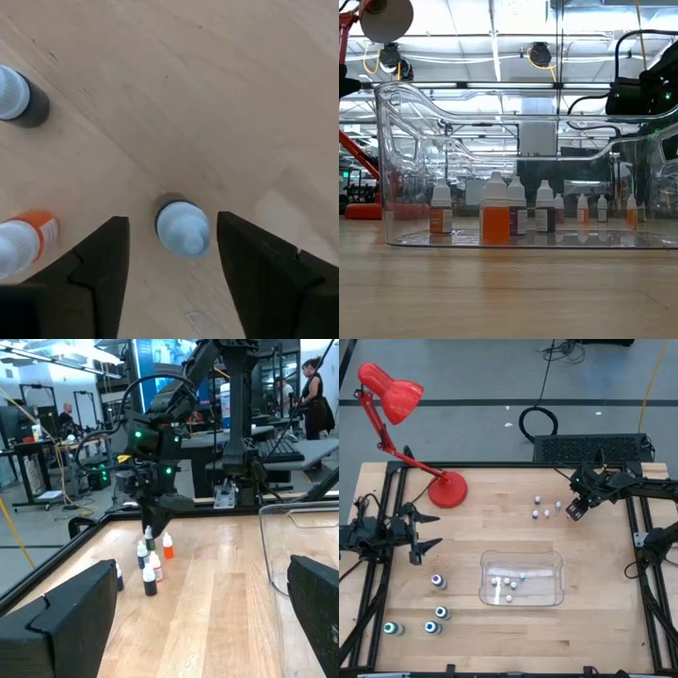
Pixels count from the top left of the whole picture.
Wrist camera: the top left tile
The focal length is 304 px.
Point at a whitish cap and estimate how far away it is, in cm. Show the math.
Pixel: (182, 229)
Endpoints: (155, 228), (210, 228)
Span in pixels = 210 − 155 = 55 px
Real span ≈ 1.8 cm
Distance = focal length × real span / span in pixels = 304 × 1.8 / 55 = 9.9 cm
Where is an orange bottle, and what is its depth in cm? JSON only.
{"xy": [11, 247], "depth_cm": 9.3}
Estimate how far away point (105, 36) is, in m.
0.131
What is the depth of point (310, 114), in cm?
12.9
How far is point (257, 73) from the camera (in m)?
0.132
